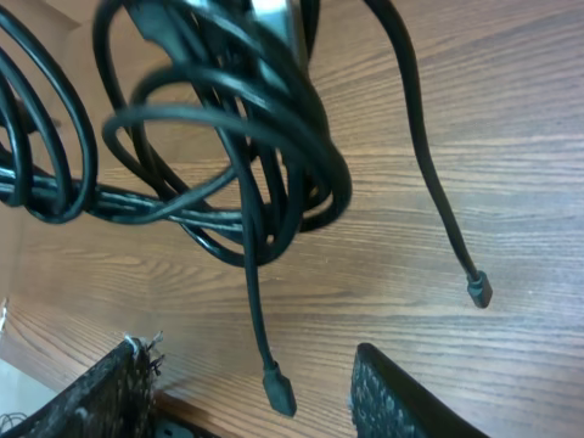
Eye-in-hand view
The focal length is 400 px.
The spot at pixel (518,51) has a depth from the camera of 15.9 in.
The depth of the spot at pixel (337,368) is 17.0 in.
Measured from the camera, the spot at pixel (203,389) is 20.3 in away.
